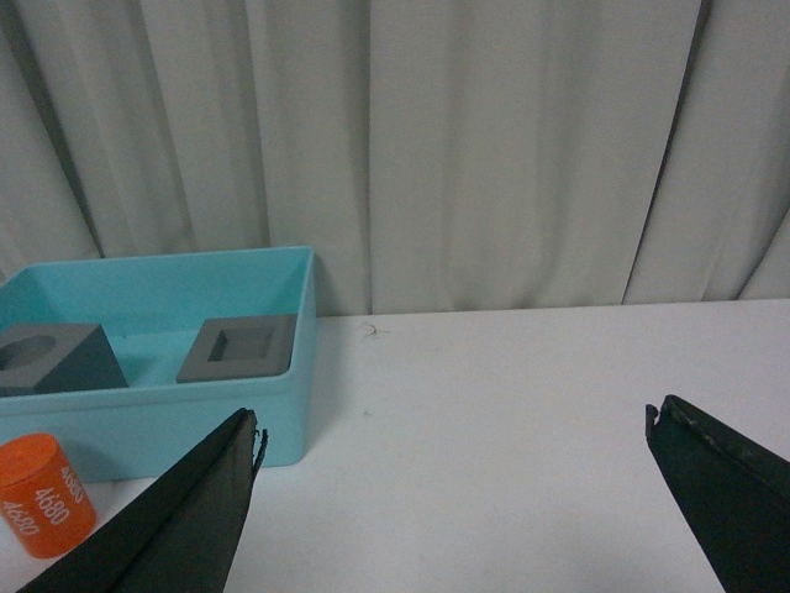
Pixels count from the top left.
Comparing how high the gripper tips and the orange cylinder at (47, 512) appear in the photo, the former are higher.
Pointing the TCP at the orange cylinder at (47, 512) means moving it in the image down.
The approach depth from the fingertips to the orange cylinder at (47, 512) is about 14cm.
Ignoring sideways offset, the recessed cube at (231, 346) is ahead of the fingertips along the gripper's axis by 29cm.
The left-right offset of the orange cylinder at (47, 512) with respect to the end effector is 25cm to the left.
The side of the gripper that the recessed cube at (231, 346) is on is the left.
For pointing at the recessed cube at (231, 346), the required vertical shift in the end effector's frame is down.
